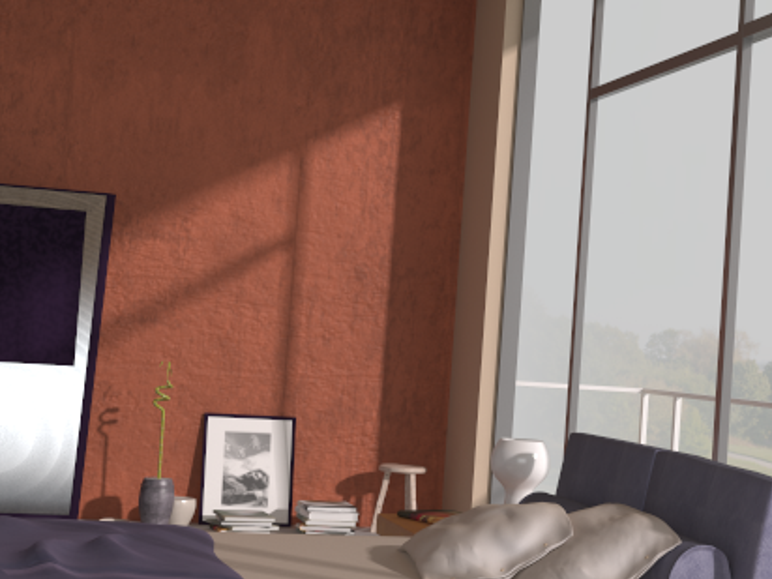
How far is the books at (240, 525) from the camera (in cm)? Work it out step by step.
Edges: (210, 525), (278, 526)
Real size ≈ 32.9 cm
Size in pixels = √((278 − 210)² + (526 − 525)²) = 68 px
Focal length ≈ 1660 px
Depth = focal length × real size ÷ size in pixels = 1660 × 32.9 ÷ 68 = 803.1 cm
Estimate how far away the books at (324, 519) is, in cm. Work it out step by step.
Edges: (298, 521), (358, 518)
Real size ≈ 29.6 cm
Size in pixels = √((358 − 298)² + (521 − 518)²) = 60 px
Depth = focal length × real size ÷ size in pixels = 1660 × 29.6 ÷ 60 = 818.9 cm
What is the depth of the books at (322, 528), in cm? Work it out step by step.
Edges: (297, 529), (355, 529)
Real size ≈ 28.6 cm
Size in pixels = 355 − 297 = 58 px
Depth = focal length × real size ÷ size in pixels = 1660 × 28.6 ÷ 58 = 818.6 cm
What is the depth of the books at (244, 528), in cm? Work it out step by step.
Edges: (213, 527), (276, 528)
Real size ≈ 30.8 cm
Size in pixels = √((276 − 213)² + (528 − 527)²) = 63 px
Depth = focal length × real size ÷ size in pixels = 1660 × 30.8 ÷ 63 = 811.6 cm
